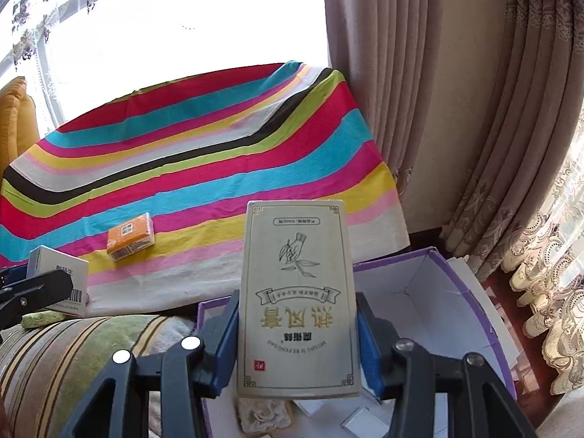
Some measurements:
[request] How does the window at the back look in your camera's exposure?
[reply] It's overexposed, so the area behind the striped cloth is mostly bright white.
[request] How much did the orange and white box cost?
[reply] I can't tell its price from a photo.
[request] Now find how far the tall cream box seen at column 298, row 299 is from the open purple-edged white box seen at column 428, row 287.
[reply] approximately 28.0cm
[request] Which one is deeper in the image, the open purple-edged white box seen at column 428, row 287 or the tall cream box seen at column 298, row 299?
[reply] the open purple-edged white box
[request] Determine whether the tall cream box seen at column 298, row 299 is wider than 2cm.
[reply] yep
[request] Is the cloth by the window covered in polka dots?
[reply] No, it has colourful stripes.
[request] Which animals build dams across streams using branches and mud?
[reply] Beavers build dams from branches and mud.
